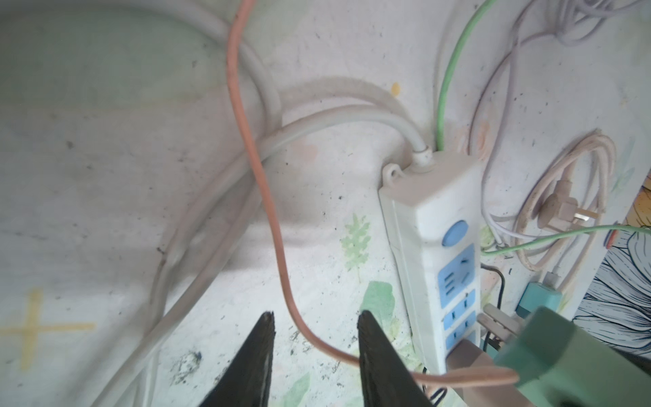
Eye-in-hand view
**For a grab at the centre of this view, which way should the robot correct to get the white power strip, right or left?**
Right

**Would a small move of the gripper to the camera's right take it farther from the white power strip?**
No

**Counting everything to the gripper's left as seen by the camera, is the round blue switch one of the things counted?**
No

**As the wrist camera sees it, which direction, right or left, brings the gripper toward contact with the round blue switch?**
Right

